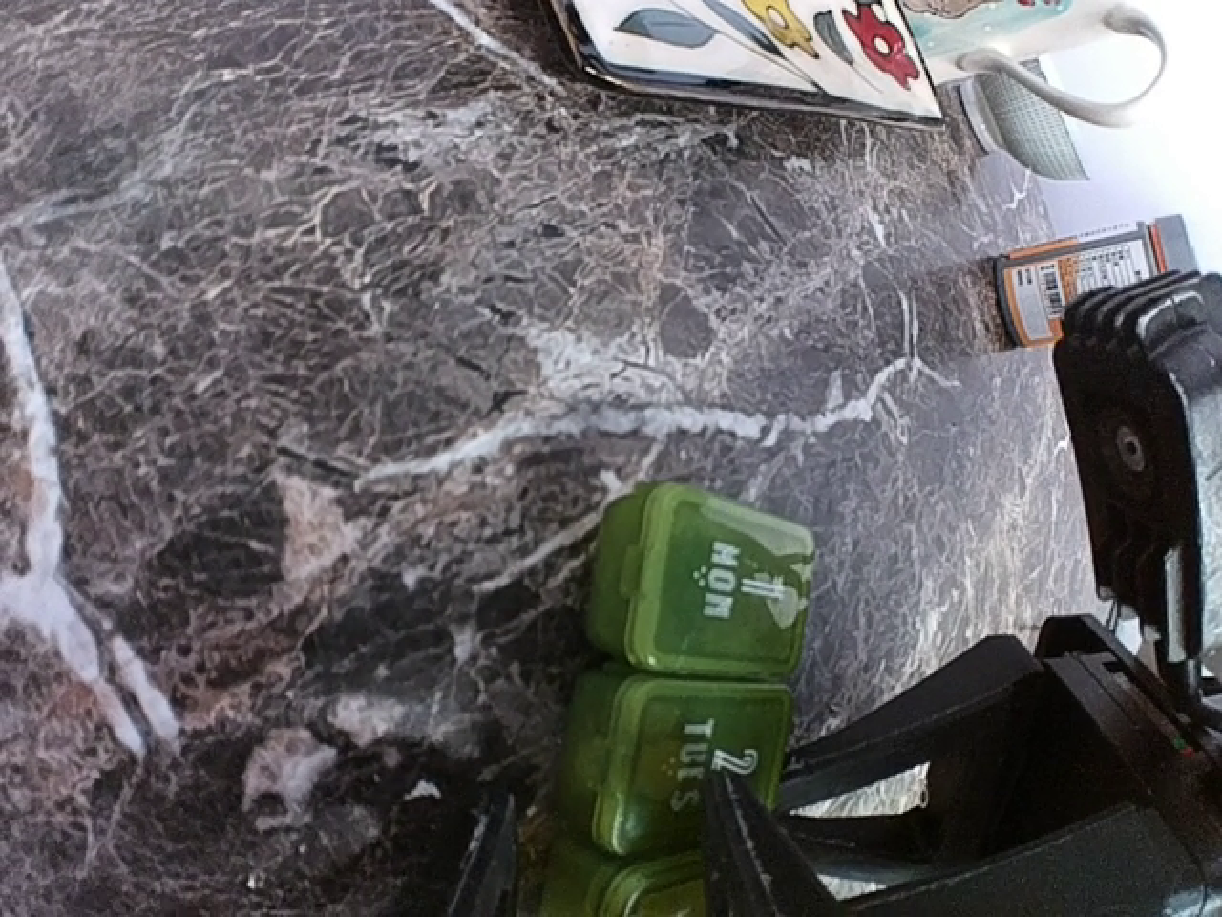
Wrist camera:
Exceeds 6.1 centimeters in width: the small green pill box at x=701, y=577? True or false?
false
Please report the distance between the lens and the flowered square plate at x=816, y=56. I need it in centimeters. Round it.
16 centimeters, roughly.
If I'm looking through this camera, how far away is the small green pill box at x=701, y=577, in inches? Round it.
The camera is 4 inches from the small green pill box at x=701, y=577.
